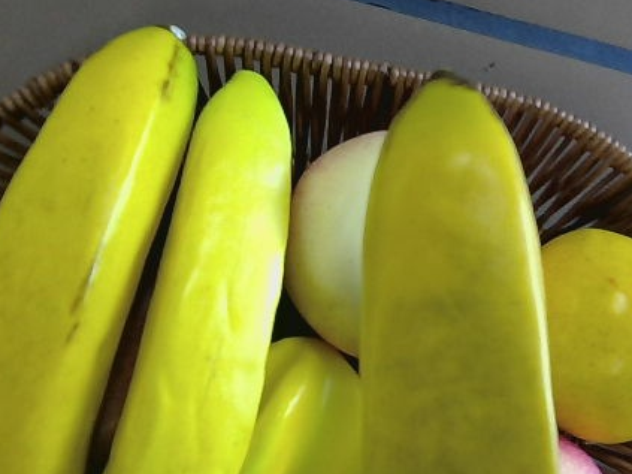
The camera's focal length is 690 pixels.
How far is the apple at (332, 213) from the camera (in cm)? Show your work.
Real span ≈ 6.5 cm
Opposite edges: (317, 332), (341, 142)
Span in the image = √((341 − 317)² + (332 − 142)²) = 192 px
Distance = focal length × real span / span in the image = 690 × 6.5 / 192 = 23.4 cm
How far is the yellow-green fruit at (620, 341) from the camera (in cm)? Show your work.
Real span ≈ 7.3 cm
Opposite edges: (612, 232), (628, 440)
Span in the image = √((628 − 612)² + (440 − 232)²) = 209 px
Distance = focal length × real span / span in the image = 690 × 7.3 / 209 = 24.1 cm
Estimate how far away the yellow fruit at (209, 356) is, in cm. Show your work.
Real span ≈ 3.6 cm
Opposite edges: (143, 337), (263, 372)
Span in the image = √((263 − 143)² + (372 − 337)²) = 125 px
Distance = focal length × real span / span in the image = 690 × 3.6 / 125 = 19.9 cm
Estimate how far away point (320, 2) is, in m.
0.291
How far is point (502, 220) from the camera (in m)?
0.122
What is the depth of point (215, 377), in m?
0.195
